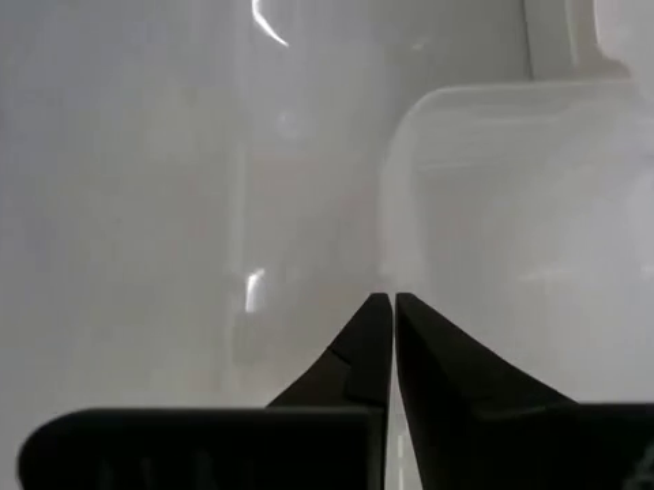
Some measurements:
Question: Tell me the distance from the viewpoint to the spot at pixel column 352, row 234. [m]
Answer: 0.301m.

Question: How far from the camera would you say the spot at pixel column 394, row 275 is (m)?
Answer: 0.299m.

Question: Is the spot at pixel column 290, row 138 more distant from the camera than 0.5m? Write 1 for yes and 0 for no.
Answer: 0

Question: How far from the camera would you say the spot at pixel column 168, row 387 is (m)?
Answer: 0.284m.

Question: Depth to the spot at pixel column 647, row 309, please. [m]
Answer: 0.303m.

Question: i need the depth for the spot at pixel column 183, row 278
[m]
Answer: 0.293m.

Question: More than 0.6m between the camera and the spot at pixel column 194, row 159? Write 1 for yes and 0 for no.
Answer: 0

